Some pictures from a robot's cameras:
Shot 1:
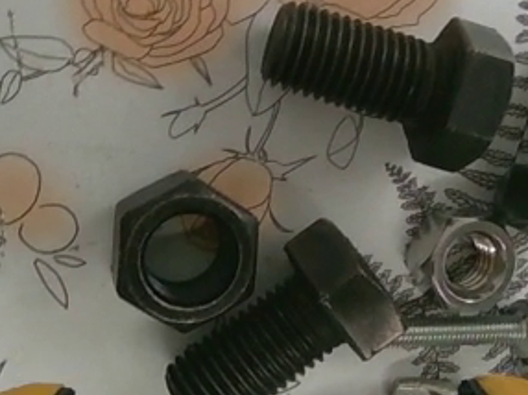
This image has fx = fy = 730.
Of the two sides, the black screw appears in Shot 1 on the right.
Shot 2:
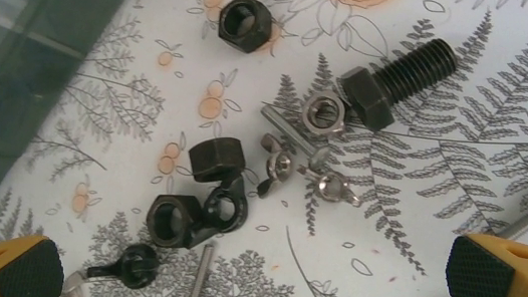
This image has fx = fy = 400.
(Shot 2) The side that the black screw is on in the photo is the right.
